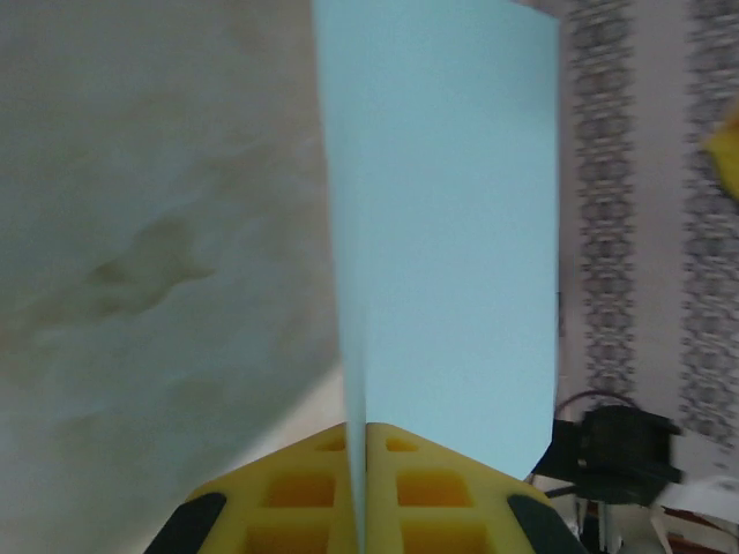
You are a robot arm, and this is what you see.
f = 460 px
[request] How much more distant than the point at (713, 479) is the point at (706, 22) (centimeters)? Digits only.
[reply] 13.8
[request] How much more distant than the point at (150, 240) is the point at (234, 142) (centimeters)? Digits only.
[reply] 3.0
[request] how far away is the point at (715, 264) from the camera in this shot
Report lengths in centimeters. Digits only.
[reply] 61.6
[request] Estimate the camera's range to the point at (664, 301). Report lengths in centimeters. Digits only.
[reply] 66.5
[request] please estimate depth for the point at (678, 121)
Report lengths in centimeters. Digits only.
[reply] 58.0
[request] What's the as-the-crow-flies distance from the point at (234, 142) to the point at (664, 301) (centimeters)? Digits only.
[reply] 69.7
